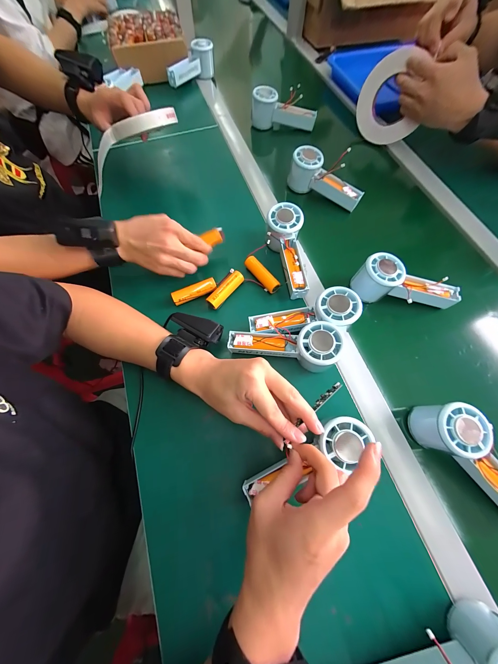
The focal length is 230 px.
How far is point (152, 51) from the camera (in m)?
0.59
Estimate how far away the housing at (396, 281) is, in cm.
35.9
